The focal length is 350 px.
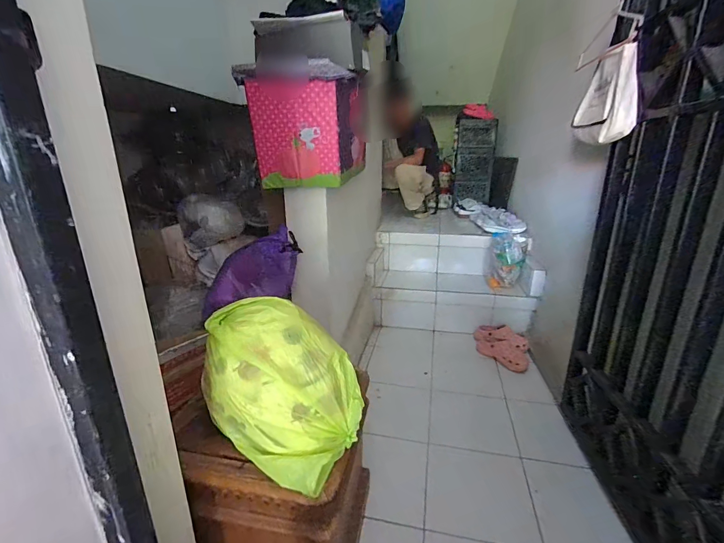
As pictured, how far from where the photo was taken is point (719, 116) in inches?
21.44

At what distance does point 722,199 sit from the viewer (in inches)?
20.52

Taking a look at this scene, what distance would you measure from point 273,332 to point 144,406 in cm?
19.9

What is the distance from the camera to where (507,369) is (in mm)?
1299

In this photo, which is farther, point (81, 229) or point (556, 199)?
point (556, 199)

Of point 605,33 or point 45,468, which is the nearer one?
point 45,468

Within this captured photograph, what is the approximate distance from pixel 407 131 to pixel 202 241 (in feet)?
3.82

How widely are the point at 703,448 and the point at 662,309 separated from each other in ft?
0.76

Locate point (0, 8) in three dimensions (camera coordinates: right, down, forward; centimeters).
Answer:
(-26.9, -19.6, 26.0)

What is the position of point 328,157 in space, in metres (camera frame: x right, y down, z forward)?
(-0.094, -0.320, 0.982)

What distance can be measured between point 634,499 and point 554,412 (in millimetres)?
329

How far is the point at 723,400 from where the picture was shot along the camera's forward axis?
0.51 m

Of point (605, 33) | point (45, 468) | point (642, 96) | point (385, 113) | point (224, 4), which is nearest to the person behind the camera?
point (45, 468)

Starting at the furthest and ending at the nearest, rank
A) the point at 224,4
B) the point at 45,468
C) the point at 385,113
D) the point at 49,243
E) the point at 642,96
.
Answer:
the point at 385,113 > the point at 224,4 > the point at 642,96 > the point at 45,468 > the point at 49,243

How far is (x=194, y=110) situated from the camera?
4.755 ft

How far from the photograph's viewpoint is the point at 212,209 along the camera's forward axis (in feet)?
4.51

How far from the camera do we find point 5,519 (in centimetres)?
30.8

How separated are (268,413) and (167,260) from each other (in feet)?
3.21

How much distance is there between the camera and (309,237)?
111.2 cm

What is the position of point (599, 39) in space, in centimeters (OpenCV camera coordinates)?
(59.2, -57.9, 87.1)

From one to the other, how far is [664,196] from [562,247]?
77.3cm

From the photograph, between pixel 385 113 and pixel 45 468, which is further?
pixel 385 113

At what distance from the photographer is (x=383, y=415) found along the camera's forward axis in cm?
122.5
